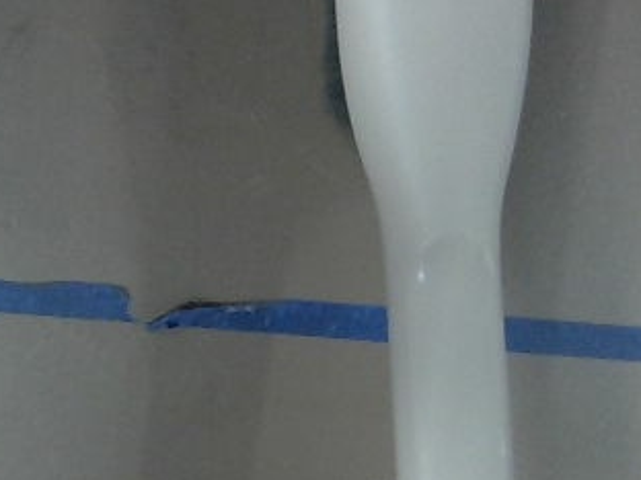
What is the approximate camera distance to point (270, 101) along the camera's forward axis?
0.781 ft

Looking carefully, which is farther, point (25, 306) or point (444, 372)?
point (25, 306)

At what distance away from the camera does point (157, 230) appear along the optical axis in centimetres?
24.2

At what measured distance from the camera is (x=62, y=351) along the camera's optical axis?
0.808 feet

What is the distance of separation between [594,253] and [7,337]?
6.13 inches

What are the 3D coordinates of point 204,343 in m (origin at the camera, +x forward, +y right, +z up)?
(0.250, -0.031, -0.027)

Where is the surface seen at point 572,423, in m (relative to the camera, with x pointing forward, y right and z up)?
(0.267, 0.070, -0.051)

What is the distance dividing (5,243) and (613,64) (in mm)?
159

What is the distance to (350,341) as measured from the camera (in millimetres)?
254

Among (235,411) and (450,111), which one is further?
(235,411)

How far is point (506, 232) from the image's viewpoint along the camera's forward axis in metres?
0.252

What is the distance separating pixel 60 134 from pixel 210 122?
37mm

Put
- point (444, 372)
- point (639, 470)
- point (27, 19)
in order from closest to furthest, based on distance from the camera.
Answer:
point (444, 372) → point (27, 19) → point (639, 470)

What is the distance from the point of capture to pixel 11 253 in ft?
0.784

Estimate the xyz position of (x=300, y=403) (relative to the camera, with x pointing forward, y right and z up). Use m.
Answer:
(0.257, -0.005, -0.044)

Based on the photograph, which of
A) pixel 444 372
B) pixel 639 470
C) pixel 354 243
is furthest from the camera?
pixel 639 470

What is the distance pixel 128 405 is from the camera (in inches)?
9.91

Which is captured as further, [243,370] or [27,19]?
[243,370]

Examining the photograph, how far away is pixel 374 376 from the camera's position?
0.257 m

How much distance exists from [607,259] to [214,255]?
10.3 cm

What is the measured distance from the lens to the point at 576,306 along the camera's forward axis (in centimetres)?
25.9

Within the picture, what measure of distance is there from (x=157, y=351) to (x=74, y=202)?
0.045m
